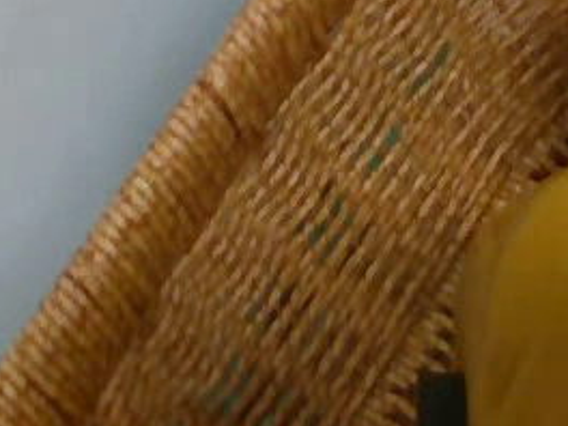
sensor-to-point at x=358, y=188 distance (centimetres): 29.0
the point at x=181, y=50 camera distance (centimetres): 37.8
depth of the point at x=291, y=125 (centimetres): 27.8
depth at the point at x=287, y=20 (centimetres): 26.7
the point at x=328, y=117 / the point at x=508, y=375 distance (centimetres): 13.4
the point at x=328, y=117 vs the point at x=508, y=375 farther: point at x=328, y=117
